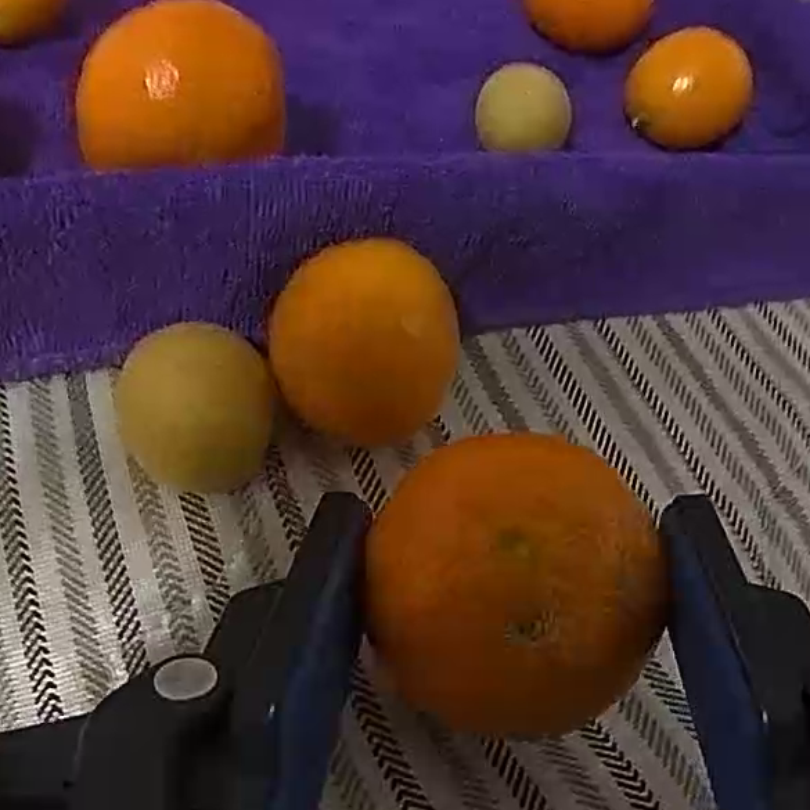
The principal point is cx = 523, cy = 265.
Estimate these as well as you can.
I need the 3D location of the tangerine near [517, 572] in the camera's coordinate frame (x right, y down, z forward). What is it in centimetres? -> 0.0, 3.2, 9.8
